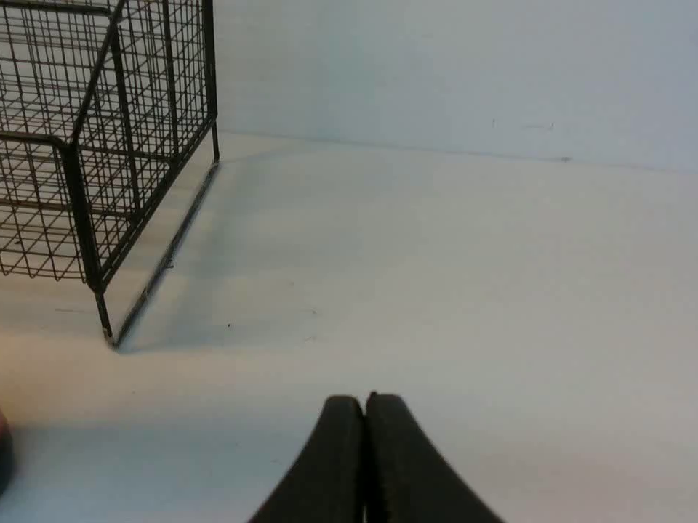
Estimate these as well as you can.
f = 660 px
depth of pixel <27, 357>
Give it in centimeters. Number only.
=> 34.7
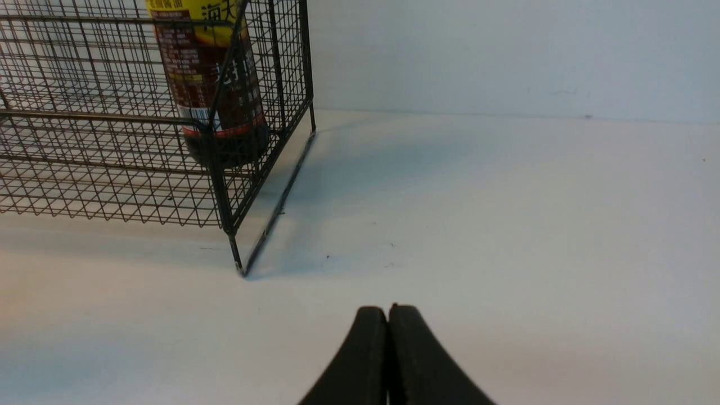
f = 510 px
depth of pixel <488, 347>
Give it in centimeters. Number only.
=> 31.3
